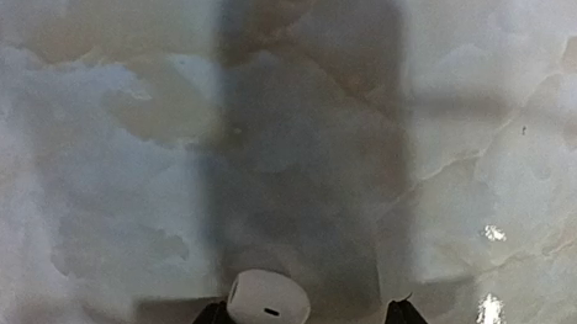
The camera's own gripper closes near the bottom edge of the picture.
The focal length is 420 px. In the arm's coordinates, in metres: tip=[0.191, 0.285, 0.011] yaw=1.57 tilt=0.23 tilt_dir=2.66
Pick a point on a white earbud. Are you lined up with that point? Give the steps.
White earbud: pixel (269, 308)
Spot straight below the gripper: (307, 323)
Offset right in the image ≈ -0.009 m
Offset up in the image ≈ 0.008 m
Image right, in the arm's axes = (cos(yaw), sin(yaw)) = (cos(1.57), sin(1.57)) = (0.001, 1.000)
Image up, in the arm's axes = (-sin(yaw), cos(yaw)) = (-1.000, 0.001)
Move = offset right × image right + offset up × image up = -0.009 × (0.001, 1.000) + 0.008 × (-1.000, 0.001) = (-0.008, -0.009) m
New position = tip + move = (0.191, 0.285) + (-0.008, -0.009) = (0.183, 0.276) m
Distance to move = √((-0.008)² + (-0.009)²) = 0.012 m
Lined up (within 0.02 m)? 0.012 < 0.02, so yes
